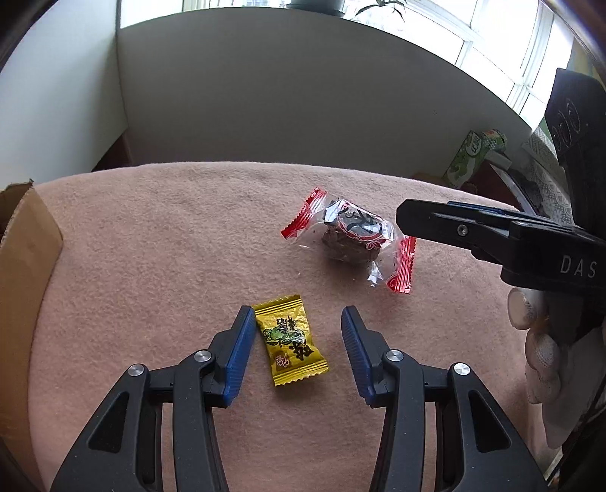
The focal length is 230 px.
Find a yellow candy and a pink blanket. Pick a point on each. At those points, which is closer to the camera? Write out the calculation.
Yellow candy: pixel (289, 344), depth ≈ 10.8 cm
Pink blanket: pixel (151, 234), depth ≈ 14.3 cm
Comparison: 10.8 < 14.3
Closer to the camera: yellow candy
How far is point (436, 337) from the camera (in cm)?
13.2
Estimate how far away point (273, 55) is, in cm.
40.3
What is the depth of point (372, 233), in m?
0.12
